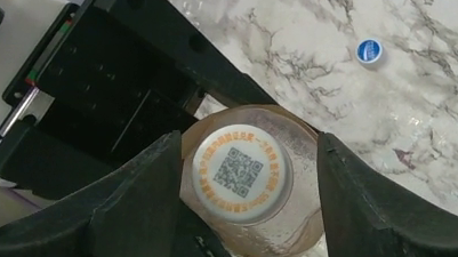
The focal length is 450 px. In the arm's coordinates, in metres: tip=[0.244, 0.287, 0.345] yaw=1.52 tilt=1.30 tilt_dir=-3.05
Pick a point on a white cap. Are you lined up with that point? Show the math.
White cap: pixel (239, 170)
Going straight down, the gripper lands at: (247, 143)
Offset right in the image ≈ 0.004 m
Offset up in the image ≈ -0.012 m
Image right, in the arm's axes = (cos(yaw), sin(yaw)) = (cos(1.52), sin(1.52)) = (0.051, 0.999)
Image up, in the arm's axes = (-sin(yaw), cos(yaw)) = (-0.999, 0.051)
Move = offset right × image right + offset up × image up = 0.004 × (0.051, 0.999) + (-0.012) × (-0.999, 0.051) = (0.012, 0.003) m
New position = tip + move = (0.244, 0.287) + (0.012, 0.003) = (0.256, 0.290) m
Distance to move = √(0.012² + 0.003²) = 0.012 m
Lined up (within 0.02 m)? 0.012 < 0.02, so yes
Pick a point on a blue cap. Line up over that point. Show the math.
Blue cap: pixel (370, 49)
Going straight down, the gripper lands at: (247, 143)
Offset right in the image ≈ -0.020 m, ignoring height (the point only appears right of the landing spot because of the viewpoint)
Offset up in the image ≈ 0.181 m
Image right, in the arm's axes = (cos(yaw), sin(yaw)) = (cos(1.52), sin(1.52)) = (0.051, 0.999)
Image up, in the arm's axes = (-sin(yaw), cos(yaw)) = (-0.999, 0.051)
Move = offset right × image right + offset up × image up = -0.020 × (0.051, 0.999) + 0.181 × (-0.999, 0.051) = (-0.182, -0.011) m
New position = tip + move = (0.244, 0.287) + (-0.182, -0.011) = (0.062, 0.276) m
Distance to move = √((-0.182)² + (-0.011)²) = 0.182 m
Lined up before the move (within 0.02 m)? 0.182 ≥ 0.02, so no
